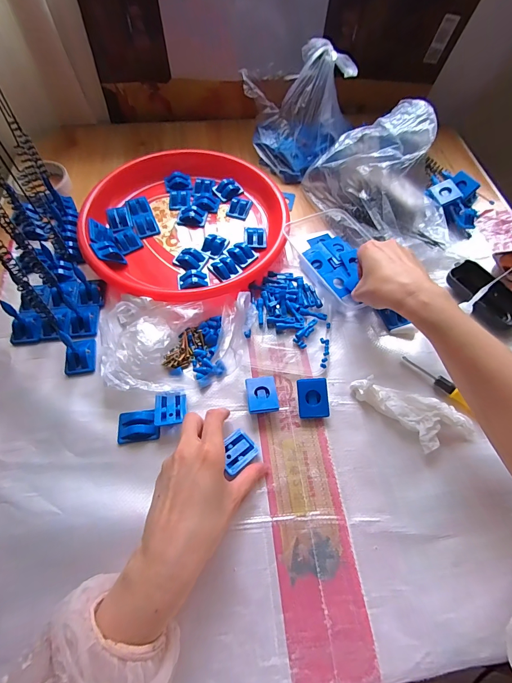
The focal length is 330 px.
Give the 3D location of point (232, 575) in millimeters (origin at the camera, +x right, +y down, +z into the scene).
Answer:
(-22, 215, 306)

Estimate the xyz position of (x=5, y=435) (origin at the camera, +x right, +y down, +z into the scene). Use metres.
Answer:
(-0.273, 0.102, 0.364)

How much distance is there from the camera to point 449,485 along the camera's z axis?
35.4 cm

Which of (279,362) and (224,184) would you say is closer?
(279,362)

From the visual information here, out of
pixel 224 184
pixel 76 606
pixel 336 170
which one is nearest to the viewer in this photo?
pixel 76 606

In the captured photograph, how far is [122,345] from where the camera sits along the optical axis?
392mm

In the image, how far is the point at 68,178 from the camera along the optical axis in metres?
0.56

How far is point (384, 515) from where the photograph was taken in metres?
0.34

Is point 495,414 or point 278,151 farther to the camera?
point 278,151

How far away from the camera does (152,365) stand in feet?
1.26

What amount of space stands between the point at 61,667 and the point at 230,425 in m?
0.22

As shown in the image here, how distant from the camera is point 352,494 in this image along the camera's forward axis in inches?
13.65

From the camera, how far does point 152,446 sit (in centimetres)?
36.3

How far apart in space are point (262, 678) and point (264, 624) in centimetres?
3.5

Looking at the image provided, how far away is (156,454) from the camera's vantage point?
0.36m

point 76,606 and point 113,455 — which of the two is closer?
point 76,606

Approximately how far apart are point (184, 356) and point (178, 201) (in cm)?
27.8

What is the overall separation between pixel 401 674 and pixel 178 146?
2.609 feet

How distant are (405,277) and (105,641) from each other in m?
0.39

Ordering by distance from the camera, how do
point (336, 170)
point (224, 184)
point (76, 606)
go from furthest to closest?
point (224, 184), point (336, 170), point (76, 606)

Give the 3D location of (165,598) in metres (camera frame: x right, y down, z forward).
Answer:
(-0.065, 0.185, 0.239)

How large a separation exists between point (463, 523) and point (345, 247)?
0.37 m

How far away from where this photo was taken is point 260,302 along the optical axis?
1.471 ft
